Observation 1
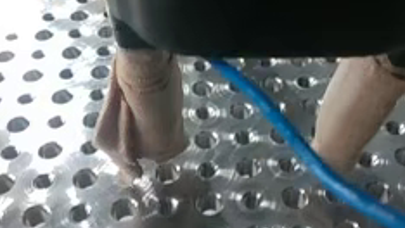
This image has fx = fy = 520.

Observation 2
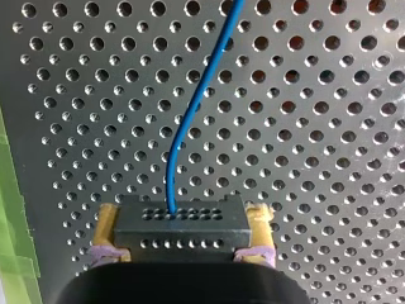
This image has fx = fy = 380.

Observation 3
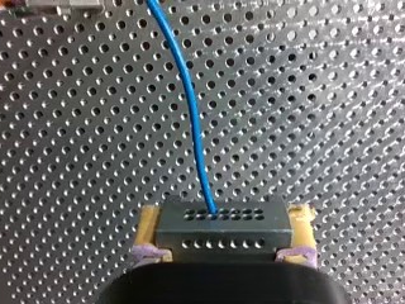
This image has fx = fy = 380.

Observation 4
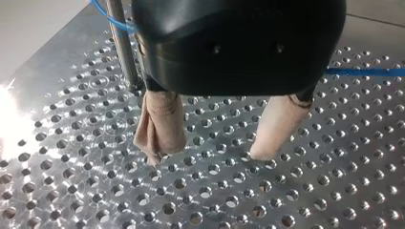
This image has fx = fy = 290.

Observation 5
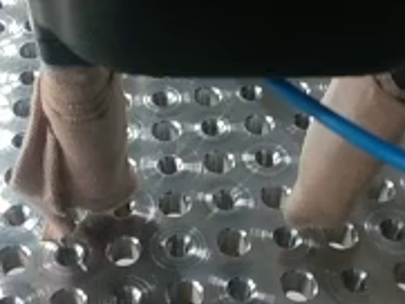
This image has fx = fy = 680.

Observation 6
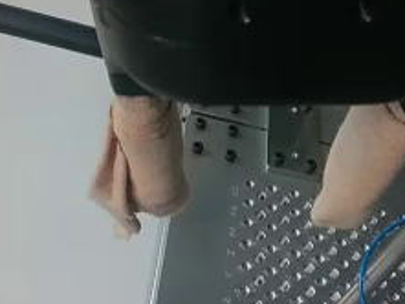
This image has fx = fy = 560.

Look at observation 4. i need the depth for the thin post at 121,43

The distance between the lens and the thin post at 121,43 is 23 cm.

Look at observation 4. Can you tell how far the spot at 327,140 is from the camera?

The distance from the camera to the spot at 327,140 is 24 cm.

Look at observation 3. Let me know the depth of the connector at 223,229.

Along the camera's viewing axis, the connector at 223,229 is 11 cm out.

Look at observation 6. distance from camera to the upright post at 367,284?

The depth of the upright post at 367,284 is 31 cm.

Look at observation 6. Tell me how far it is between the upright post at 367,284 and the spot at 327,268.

The distance separating the upright post at 367,284 and the spot at 327,268 is roughly 12 cm.

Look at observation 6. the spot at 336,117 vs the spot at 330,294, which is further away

Between the spot at 336,117 and the spot at 330,294, the greater distance from the camera belongs to the spot at 336,117.

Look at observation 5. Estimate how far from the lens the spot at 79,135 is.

The distance between the lens and the spot at 79,135 is 13 cm.

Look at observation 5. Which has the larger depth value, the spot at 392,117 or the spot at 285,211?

Of the spot at 392,117 and the spot at 285,211, the one with the larger depth is the spot at 285,211.

